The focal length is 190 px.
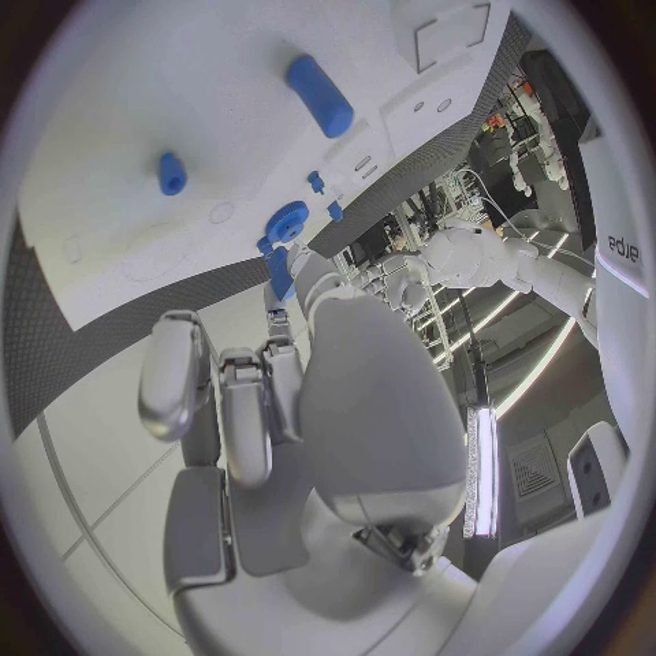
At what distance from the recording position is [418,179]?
0.41m

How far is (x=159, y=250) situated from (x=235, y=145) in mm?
99

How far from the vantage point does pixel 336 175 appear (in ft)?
0.67

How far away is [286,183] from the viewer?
0.542ft

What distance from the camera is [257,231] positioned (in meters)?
0.21

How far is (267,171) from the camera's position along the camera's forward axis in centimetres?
12.8

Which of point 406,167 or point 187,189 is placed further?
point 406,167

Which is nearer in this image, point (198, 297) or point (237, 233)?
point (237, 233)

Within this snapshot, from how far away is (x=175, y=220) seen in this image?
4.16 inches

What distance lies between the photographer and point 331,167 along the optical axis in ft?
0.59

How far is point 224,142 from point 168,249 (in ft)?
0.32

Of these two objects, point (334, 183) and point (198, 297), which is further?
point (198, 297)

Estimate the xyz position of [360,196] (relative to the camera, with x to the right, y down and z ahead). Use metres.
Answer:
(0.076, -0.210, 0.328)

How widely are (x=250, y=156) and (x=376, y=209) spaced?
1.574 ft

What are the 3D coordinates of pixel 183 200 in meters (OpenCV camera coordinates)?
(-0.096, -0.071, 0.096)

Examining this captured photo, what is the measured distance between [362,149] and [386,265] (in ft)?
0.53

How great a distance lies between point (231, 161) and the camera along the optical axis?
95mm
